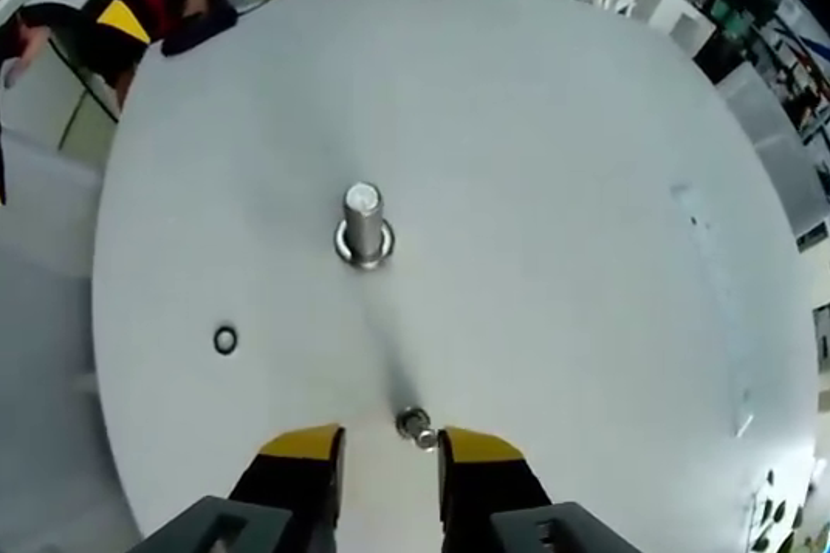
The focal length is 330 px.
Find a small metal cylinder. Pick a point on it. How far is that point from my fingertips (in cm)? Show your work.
Where the fingertips would meet: at (386, 438), depth ≈ 12.5 cm
Small metal cylinder: at (363, 202), depth ≈ 14.5 cm
Ahead = object depth - fingertip depth = 14.5 - 12.5 = 2.0 cm
Right of the fingertips ≈ -1.0 cm
Down from the fingertips ≈ -10.0 cm
Distance = sqrt(ahead^2 + right^2 + down^2) = sqrt(2.0^2 + (-1.0)^2 + (-10.0)^2) = 10.2 cm
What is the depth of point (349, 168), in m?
0.23
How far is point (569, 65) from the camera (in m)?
0.28
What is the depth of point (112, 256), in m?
0.21
